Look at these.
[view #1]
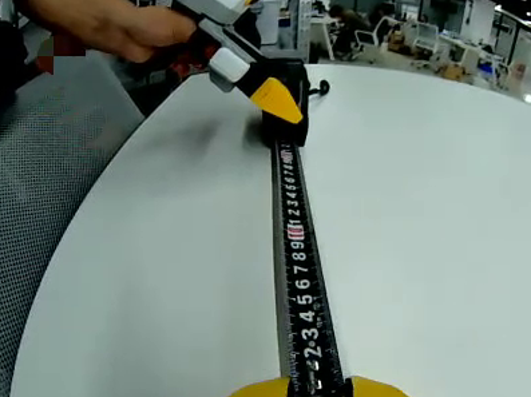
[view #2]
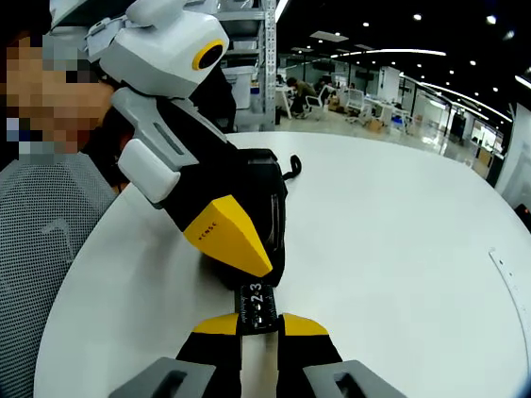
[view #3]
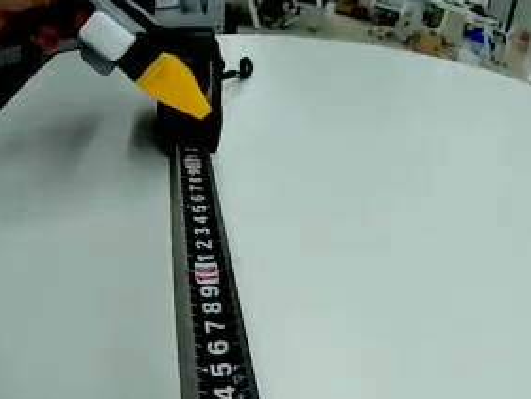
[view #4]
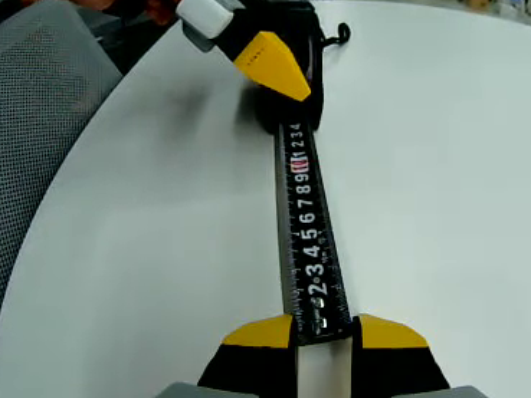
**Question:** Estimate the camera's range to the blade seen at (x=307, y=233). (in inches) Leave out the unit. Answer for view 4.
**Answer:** 5.7

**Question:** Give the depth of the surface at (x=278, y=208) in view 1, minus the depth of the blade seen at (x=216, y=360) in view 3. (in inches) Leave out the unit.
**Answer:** 2.4

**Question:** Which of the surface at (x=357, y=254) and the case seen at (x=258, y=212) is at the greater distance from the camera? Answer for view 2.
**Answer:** surface at (x=357, y=254)

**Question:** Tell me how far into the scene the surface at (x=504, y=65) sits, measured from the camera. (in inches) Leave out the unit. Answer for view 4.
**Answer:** 11.0

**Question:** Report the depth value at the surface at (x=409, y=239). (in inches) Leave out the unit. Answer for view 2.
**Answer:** 7.3

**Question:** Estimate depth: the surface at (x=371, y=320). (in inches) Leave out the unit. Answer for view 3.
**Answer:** 6.9

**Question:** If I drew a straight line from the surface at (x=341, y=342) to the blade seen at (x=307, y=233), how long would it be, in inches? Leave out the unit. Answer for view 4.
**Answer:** 2.1

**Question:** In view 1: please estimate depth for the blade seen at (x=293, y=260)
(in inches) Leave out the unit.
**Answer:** 6.3

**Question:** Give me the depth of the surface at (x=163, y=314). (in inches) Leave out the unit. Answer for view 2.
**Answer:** 4.5

